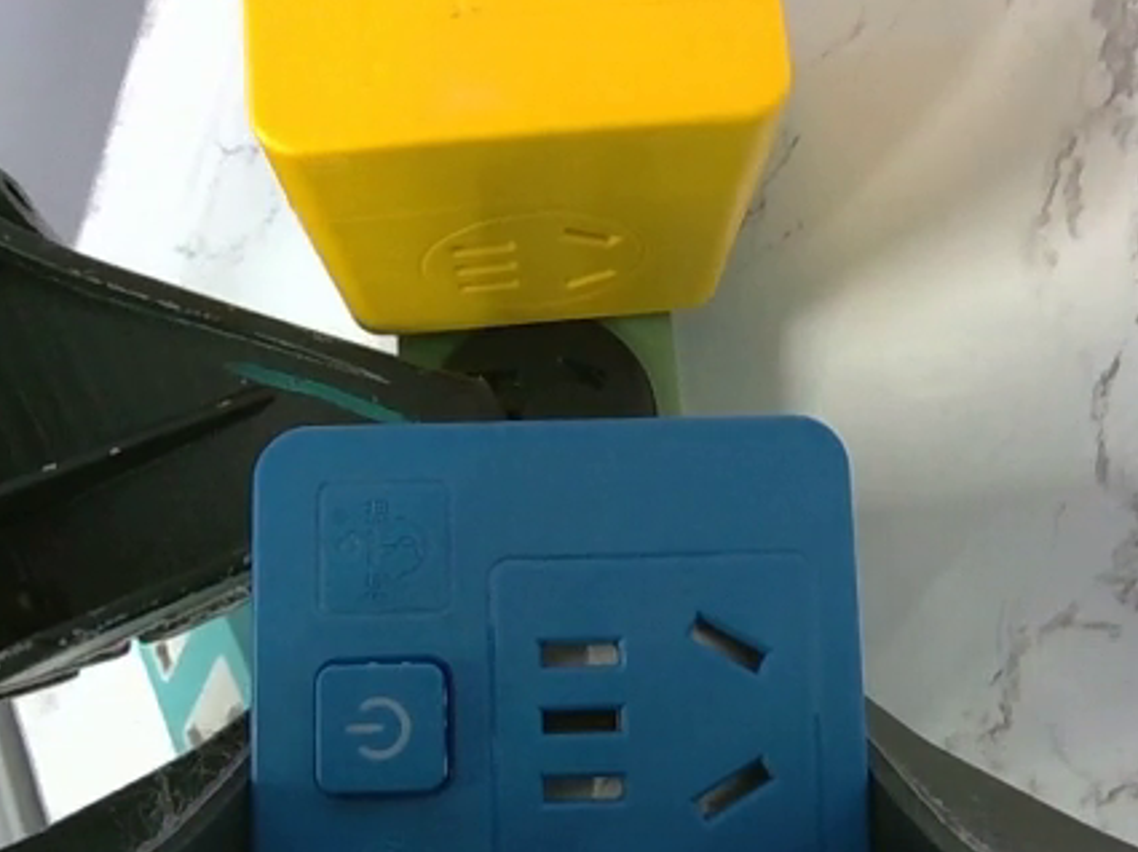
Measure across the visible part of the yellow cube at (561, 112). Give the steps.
Actual span ≈ 5.9 cm
Edges: (250, 112), (780, 112)
Apparent span = 780 − 250 = 530 px
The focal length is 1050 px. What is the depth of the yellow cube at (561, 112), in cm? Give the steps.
Distance = focal length × actual span / apparent span = 1050 × 5.9 / 530 = 11.7 cm
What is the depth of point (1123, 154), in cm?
14.3
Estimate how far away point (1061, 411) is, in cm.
14.8
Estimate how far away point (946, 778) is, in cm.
10.0
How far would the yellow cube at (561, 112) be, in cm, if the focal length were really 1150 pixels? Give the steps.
Distance = focal length × actual span / apparent span = 1150 × 5.9 / 530 = 12.8 cm
